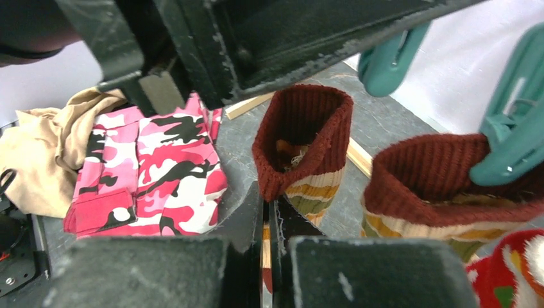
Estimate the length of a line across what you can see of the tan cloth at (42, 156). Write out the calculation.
Real span ≈ 23.3 cm
Edge pixels: (16, 206), (77, 93)
Span in pixels = √((77 - 16)² + (206 - 93)²) = 128 px
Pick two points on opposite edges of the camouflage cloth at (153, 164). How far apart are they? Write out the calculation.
Real span ≈ 24.9 cm
Edge pixels: (83, 166), (219, 164)
Span in pixels = √((219 - 83)² + (166 - 164)²) = 136 px
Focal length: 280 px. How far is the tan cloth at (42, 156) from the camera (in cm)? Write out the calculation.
Distance from the camera = focal length × real span / span in pixels = 280 × 23.3 / 128 = 51.0 cm
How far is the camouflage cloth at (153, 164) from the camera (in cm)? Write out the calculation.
Distance from the camera = focal length × real span / span in pixels = 280 × 24.9 / 136 = 51.3 cm
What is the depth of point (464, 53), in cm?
44.4
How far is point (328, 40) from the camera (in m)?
0.075
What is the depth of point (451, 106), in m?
0.508
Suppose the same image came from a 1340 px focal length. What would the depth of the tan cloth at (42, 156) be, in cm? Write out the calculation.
Distance from the camera = focal length × real span / span in pixels = 1340 × 23.3 / 128 = 243.9 cm
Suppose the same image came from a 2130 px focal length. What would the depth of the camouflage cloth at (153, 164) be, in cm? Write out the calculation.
Distance from the camera = focal length × real span / span in pixels = 2130 × 24.9 / 136 = 390.0 cm
